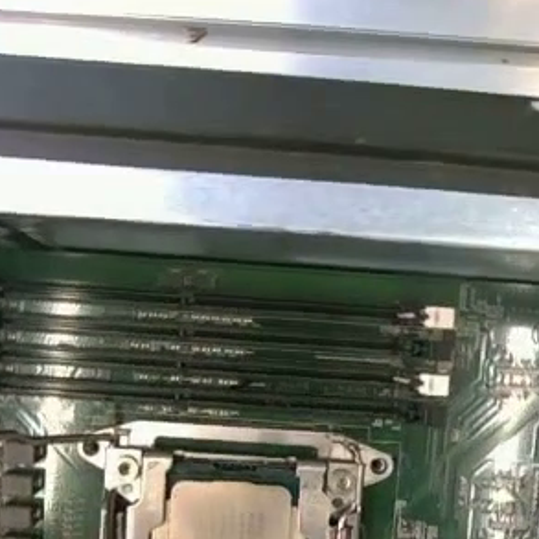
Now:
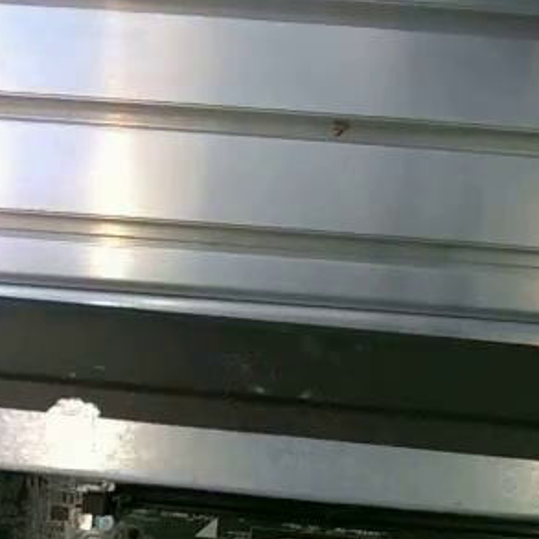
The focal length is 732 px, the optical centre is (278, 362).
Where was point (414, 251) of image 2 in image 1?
hidden
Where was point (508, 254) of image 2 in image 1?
hidden
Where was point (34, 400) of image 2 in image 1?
out of view
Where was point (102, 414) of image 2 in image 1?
out of view
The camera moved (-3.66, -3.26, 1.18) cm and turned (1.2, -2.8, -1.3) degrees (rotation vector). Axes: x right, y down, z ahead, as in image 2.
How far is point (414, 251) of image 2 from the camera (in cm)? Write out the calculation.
In image 1: hidden, so can't triangulate
Estimated depth ≈ 26.1 cm
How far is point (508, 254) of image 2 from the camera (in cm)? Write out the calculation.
In image 1: hidden, so can't triangulate
Estimated depth ≈ 26.0 cm
